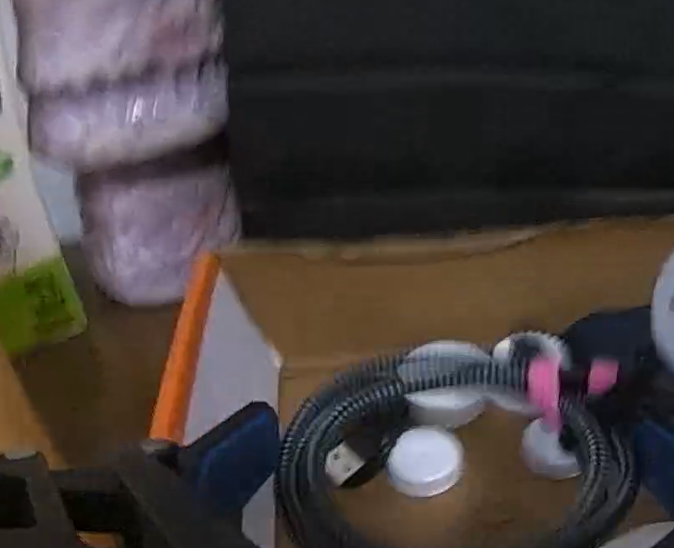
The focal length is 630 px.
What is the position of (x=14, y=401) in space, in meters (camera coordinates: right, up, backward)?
(-0.094, -0.036, -0.159)

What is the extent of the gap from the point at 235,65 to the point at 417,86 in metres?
0.09

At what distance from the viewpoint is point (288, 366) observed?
0.950 ft

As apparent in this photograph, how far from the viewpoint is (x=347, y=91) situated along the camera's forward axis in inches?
11.29

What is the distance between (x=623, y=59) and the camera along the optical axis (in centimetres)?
26.2

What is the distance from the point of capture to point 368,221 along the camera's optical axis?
321 mm

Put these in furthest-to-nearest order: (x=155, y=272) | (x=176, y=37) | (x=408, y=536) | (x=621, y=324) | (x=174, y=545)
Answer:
1. (x=155, y=272)
2. (x=176, y=37)
3. (x=621, y=324)
4. (x=408, y=536)
5. (x=174, y=545)

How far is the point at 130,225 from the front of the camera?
1.083 feet

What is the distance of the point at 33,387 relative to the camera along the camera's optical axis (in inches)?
12.16

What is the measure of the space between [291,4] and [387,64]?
53 millimetres

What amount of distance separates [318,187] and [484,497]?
170 mm

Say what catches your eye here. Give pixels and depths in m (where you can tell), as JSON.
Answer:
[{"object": "coiled cable", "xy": [312, 493]}, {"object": "box", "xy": [455, 276], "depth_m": 0.269}]

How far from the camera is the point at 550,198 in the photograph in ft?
1.00

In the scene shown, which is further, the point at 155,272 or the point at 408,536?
the point at 155,272

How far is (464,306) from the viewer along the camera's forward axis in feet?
0.91

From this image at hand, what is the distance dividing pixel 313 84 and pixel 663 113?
6.81 inches

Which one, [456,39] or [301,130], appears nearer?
[456,39]

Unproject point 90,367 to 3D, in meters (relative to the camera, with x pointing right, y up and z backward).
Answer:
(-0.135, -0.050, -0.317)
